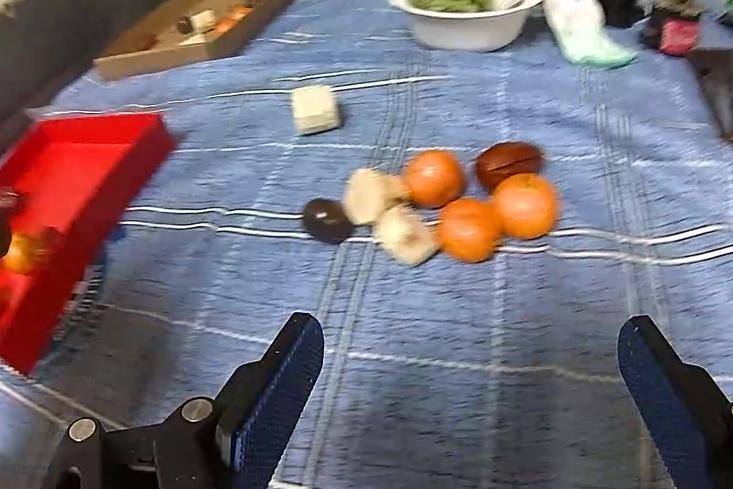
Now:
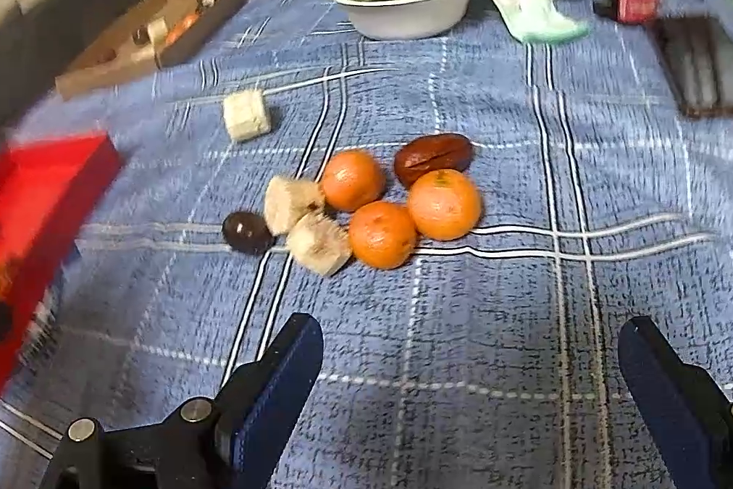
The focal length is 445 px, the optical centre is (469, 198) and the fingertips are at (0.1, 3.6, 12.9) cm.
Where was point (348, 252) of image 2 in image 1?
[438, 244]
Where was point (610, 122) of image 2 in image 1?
[665, 143]
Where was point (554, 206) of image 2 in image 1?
[620, 214]
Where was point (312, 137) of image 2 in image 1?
[382, 136]
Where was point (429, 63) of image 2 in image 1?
[492, 76]
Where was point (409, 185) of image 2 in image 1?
[492, 186]
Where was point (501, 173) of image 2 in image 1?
[571, 182]
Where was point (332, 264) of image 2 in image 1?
[422, 254]
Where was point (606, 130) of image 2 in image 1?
[662, 150]
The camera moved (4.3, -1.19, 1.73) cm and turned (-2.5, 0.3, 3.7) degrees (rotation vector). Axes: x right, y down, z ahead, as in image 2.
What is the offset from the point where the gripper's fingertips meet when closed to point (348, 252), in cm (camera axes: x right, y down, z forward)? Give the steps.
Match in image 1: (438, 244)
Lens distortion: small
Corrected for the turn = (438, 244) rotated by (2.5, -0.3, -3.7) degrees = (438, 226)
Parallax in x = 438 − 348 = 90 px
Pixels from centre = 438 − 469 = -31 px
Depth = (focal length × move right − pixels from centre × move ahead) / parallax = (445 × 4.3 − (-31) × 1.73) / 90 = (1913.5 − (-53.63)) / 90 = 1967.13 / 90 = 21.9 cm
Right of the camera ≈ -6.1 cm
Down from the camera ≈ 2.7 cm
From the fingertips = (right, down, depth) − fingertips = (-6.1, 2.7, 21.9) − (0.1, 3.6, 12.9) = (-6.2, -0.9, 9.0) cm
Is that point where the fingertips would close? no
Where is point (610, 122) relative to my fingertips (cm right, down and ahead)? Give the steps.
Match in image 1: (665, 143)
Lens distortion: too large to triangulate
Depth by eye ≈ 25.6 cm
Right of the camera ≈ 8.5 cm
Down from the camera ≈ -4.6 cm
From the fingertips = (right, down, depth) − fingertips = (8.5, -4.6, 25.6) − (0.1, 3.6, 12.9) = (8.4, -8.2, 12.7) cm
Is that point where the fingertips would close? no
